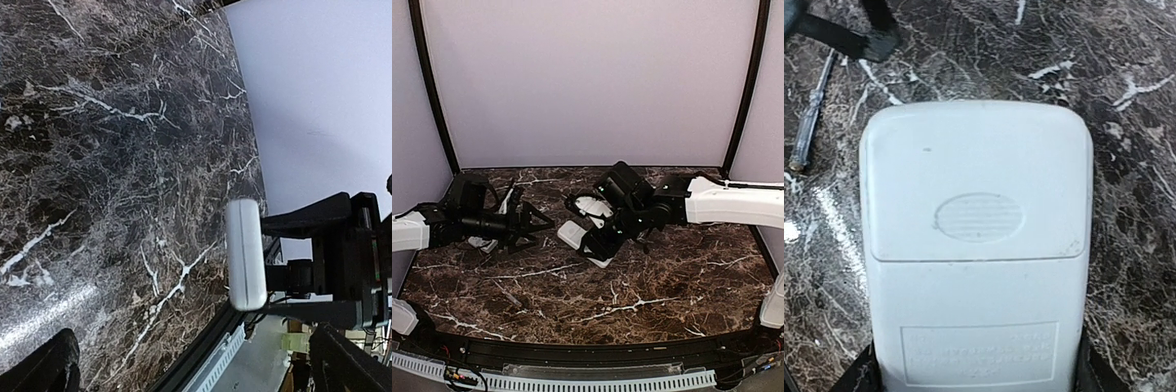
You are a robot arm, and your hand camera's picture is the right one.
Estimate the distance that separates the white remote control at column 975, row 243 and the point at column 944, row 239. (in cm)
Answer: 0.7 cm
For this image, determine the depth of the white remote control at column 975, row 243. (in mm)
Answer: 76 mm
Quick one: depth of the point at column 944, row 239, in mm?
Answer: 75 mm
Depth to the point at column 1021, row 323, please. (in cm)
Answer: 7.9 cm
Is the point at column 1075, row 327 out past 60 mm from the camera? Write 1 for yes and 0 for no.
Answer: 1
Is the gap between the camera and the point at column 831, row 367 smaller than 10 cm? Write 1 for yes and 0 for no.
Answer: 1
